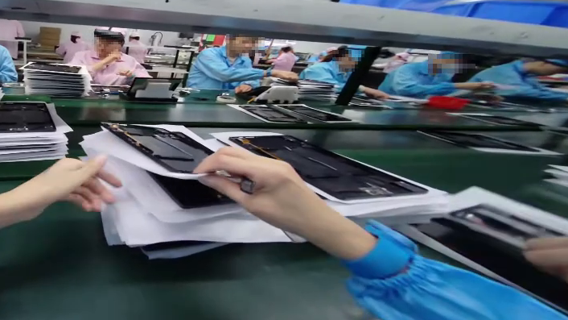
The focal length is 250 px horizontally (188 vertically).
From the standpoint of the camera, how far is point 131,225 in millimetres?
291

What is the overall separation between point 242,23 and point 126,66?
81.3 cm

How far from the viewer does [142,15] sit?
4.068 feet

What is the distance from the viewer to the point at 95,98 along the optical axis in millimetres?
980

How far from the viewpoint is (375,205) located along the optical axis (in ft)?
1.770

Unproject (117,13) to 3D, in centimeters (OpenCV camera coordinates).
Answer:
(-67.0, -99.4, 107.8)

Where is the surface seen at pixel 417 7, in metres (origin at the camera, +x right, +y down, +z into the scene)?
(0.247, -0.395, 0.703)

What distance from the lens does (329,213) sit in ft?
1.003

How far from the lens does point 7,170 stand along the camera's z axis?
0.337 metres

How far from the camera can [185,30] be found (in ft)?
3.298

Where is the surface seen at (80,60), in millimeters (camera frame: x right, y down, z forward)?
(-896, -662, 1068)

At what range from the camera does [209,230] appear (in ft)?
1.162

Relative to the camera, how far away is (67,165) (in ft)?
0.779
